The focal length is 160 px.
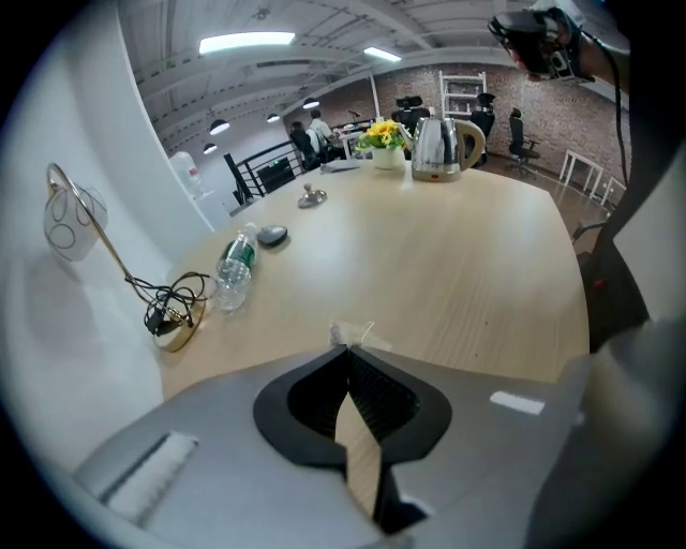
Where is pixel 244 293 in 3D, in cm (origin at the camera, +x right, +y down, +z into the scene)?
(-17.0, 3.9, 25.0)

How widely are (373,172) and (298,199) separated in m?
0.300

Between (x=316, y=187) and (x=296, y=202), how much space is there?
0.390 ft

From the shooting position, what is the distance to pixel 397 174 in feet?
1.598

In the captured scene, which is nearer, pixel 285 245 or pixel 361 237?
pixel 361 237

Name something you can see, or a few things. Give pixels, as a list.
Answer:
- tea bag (353, 334)

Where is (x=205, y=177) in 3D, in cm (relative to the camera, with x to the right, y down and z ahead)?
(-400.7, -268.7, 340.2)

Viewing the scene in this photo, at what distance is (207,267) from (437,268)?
0.531 meters

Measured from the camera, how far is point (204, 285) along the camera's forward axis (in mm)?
265

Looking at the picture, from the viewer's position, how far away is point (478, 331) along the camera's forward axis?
14.1 centimetres

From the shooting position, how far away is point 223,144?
3248 millimetres

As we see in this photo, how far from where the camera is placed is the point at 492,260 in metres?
0.193

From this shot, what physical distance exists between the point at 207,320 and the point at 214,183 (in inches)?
221.91

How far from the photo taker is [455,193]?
0.337m

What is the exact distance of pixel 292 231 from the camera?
37.0 centimetres

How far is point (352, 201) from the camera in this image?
1.337 feet

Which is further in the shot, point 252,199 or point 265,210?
point 252,199

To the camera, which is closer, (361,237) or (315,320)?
(315,320)
